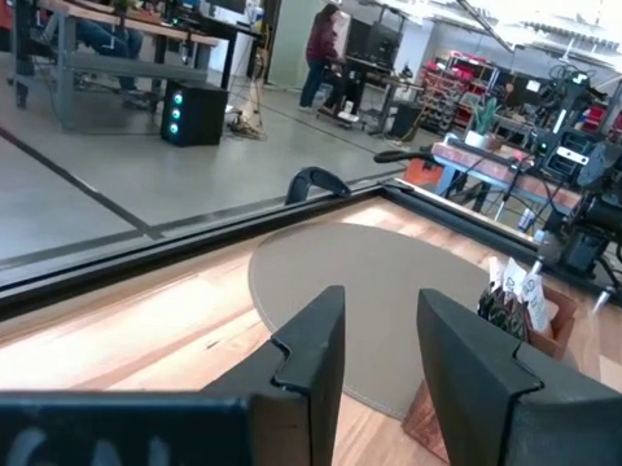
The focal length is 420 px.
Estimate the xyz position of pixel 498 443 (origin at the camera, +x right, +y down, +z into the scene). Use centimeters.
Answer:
(2.9, 3.3, 6.2)

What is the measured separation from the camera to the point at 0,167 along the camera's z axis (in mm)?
2388

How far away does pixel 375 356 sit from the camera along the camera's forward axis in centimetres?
35.5

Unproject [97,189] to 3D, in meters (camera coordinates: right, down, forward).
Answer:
(-1.127, -0.231, 2.346)

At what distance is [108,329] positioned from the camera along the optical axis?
0.321 meters

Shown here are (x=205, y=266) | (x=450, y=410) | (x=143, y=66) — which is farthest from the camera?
(x=143, y=66)

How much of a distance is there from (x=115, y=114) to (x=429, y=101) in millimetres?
3017

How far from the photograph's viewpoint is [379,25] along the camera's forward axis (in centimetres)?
453.1

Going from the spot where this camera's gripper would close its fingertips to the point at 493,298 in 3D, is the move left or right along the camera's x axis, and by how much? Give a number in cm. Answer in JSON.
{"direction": "right", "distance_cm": 13.5}

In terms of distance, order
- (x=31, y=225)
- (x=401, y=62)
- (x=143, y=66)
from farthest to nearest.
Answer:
1. (x=401, y=62)
2. (x=143, y=66)
3. (x=31, y=225)

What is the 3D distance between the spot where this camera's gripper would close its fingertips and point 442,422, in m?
0.031

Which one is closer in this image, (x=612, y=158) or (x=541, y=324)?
(x=541, y=324)

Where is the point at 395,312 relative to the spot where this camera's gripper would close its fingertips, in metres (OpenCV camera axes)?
(0.067, 0.062, 0.316)

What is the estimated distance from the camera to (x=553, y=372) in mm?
61

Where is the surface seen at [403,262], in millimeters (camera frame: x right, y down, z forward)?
(122, 38, 541)

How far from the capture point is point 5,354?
28.2 centimetres

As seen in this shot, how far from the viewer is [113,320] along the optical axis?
331 millimetres

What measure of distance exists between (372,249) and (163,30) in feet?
10.315

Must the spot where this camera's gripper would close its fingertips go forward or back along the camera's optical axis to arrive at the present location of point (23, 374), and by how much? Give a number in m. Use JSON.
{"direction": "forward", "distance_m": 0.163}

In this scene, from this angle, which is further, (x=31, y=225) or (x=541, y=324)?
(x=31, y=225)

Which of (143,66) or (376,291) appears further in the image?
(143,66)

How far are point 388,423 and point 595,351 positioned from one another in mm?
314

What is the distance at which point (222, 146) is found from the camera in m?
3.596

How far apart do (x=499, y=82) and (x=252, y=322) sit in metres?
4.401

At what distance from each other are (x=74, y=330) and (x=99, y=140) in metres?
3.101

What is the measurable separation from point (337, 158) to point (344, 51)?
139.2 centimetres

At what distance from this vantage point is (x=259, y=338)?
347mm
